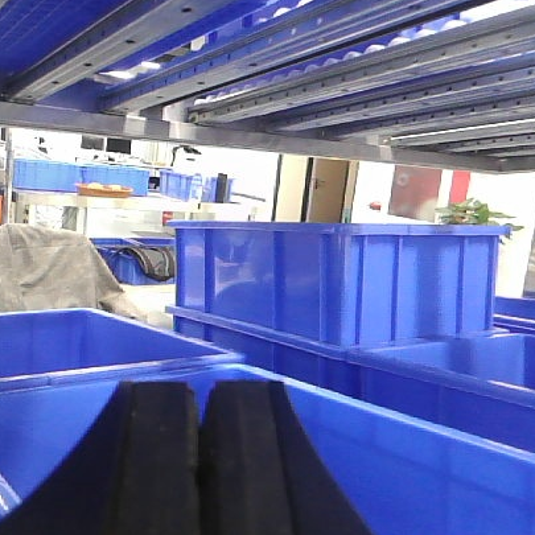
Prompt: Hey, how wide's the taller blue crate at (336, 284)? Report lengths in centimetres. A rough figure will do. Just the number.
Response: 15

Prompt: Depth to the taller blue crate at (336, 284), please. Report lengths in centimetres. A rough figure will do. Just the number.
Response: 80

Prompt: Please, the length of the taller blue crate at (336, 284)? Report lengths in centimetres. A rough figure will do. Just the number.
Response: 48

